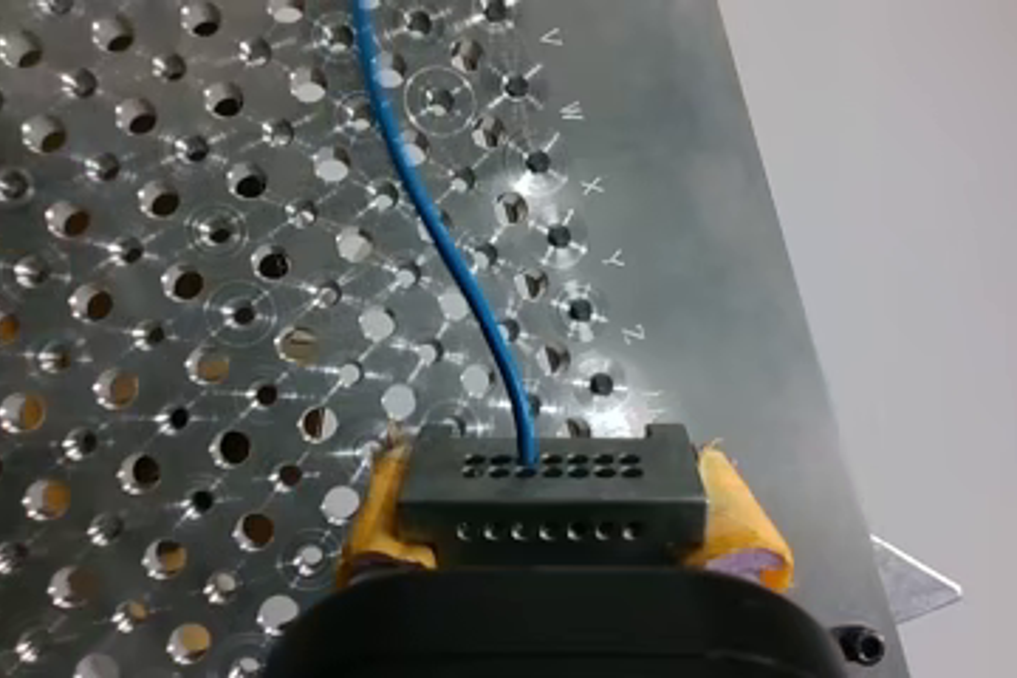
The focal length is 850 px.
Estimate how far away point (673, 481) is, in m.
0.111
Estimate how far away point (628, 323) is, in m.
0.221
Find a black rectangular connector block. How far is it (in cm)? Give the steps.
Pixel: (605, 507)
Edges: (399, 497), (701, 493)
Size in the image = √((701 - 399)² + (497 - 493)²) = 302 px
Real size ≈ 3.9 cm
Distance from the camera = focal length · real size / size in the image = 850 · 3.9 / 302 = 11.0 cm
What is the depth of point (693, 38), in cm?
23.0
